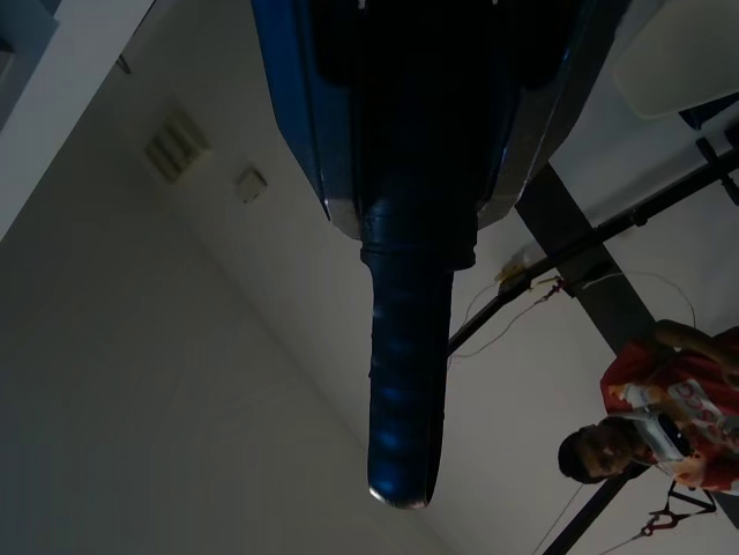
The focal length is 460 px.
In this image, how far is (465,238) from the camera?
75 mm

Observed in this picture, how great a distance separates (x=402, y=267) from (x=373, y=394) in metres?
0.023

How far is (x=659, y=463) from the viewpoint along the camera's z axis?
4.014ft

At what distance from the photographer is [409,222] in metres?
0.072

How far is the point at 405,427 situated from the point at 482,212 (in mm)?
40

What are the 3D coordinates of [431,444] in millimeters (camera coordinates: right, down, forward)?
(11, 27, 78)

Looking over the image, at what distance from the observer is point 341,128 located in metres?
0.066

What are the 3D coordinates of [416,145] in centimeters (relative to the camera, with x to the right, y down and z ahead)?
(0.7, -2.1, 7.0)

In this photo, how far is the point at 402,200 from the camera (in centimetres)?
7.1

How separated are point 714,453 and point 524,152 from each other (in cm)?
146.7

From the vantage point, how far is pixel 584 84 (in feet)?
0.218

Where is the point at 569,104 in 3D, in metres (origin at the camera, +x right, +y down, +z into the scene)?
(0.030, -0.027, 0.068)

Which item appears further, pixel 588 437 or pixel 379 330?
pixel 588 437

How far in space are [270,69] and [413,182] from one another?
0.085 ft

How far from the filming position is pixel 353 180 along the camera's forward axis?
2.87 inches

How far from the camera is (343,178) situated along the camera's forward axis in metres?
0.073

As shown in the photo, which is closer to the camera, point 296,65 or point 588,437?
point 296,65

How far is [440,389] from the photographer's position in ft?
0.255
